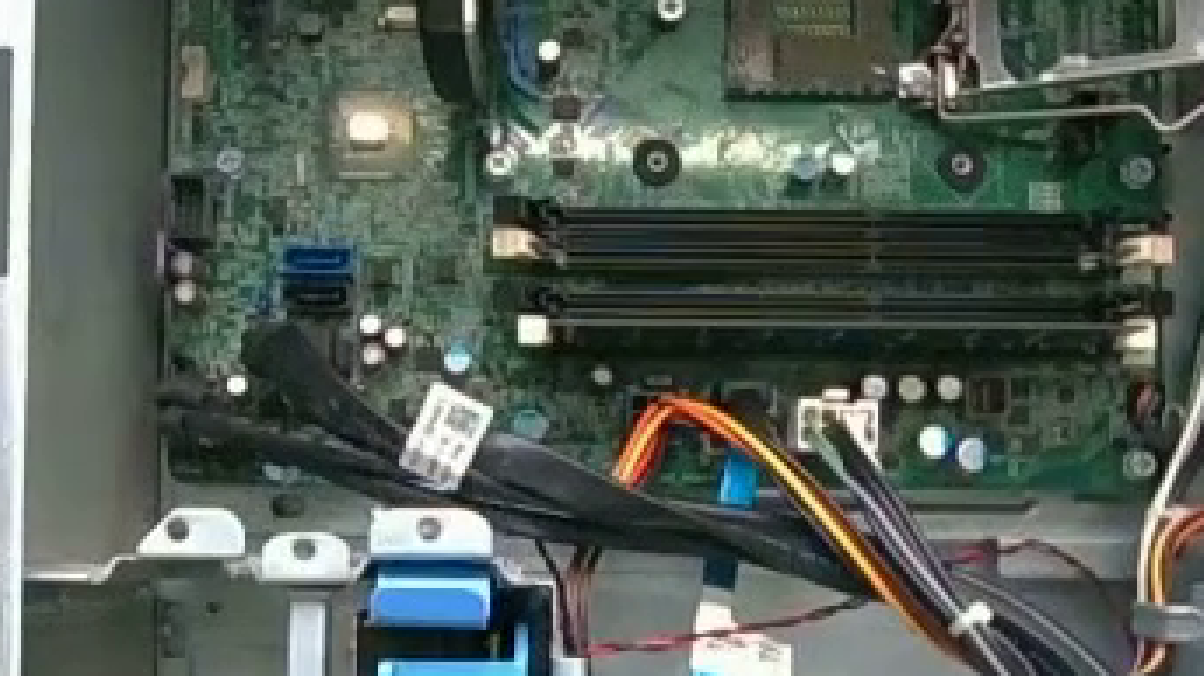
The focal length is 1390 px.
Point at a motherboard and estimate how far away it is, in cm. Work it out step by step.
Location: (593, 19)
Opposite edges: (173, 49), (1083, 74)
Size in pixels = √((1083 − 173)² + (74 − 49)²) = 910 px
Actual size ≈ 21.8 cm
Depth = focal length × actual size ÷ size in pixels = 1390 × 21.8 ÷ 910 = 33.3 cm
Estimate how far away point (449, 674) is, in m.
0.197
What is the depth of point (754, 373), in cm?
33.1
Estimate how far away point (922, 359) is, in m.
0.335
